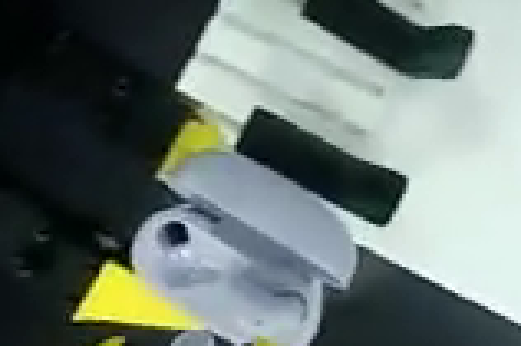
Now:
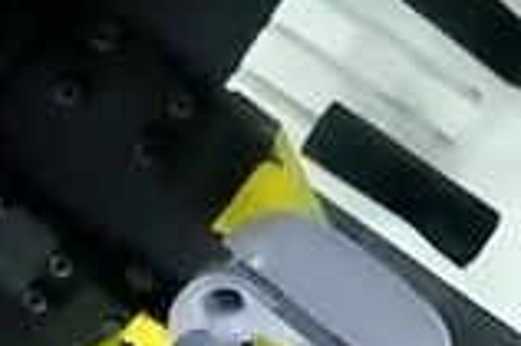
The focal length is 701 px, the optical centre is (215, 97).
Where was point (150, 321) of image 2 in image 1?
[117, 267]
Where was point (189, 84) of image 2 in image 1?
[128, 72]
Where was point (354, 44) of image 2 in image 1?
[270, 62]
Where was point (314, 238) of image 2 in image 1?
[229, 167]
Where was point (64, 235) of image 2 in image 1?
[42, 211]
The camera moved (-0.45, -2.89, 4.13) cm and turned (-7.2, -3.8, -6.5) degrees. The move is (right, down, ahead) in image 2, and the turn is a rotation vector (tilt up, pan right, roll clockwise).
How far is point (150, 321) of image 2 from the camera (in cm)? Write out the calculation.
In image 1: (117, 267)
Lens distortion: too large to triangulate
Depth by eye ≈ 14.2 cm
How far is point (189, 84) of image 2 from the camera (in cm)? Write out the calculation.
In image 1: (128, 72)
Lens distortion: small
Corrected for the turn = (128, 72) rotated by (7.2, 3.8, 6.5) degrees = (182, -24)
Parallax in y = -24 - 84 = -108 px
Pixels from centre = -24 - 97 = -121 px
Depth = (focal length * move down - pixels from centre * move ahead) / parallax = (701 * (-2.89) - (-121) * 4.13) / (-108) = (-2025.89 - (-499.73)) / (-108) = -1526.16 / (-108) = 14.1 cm
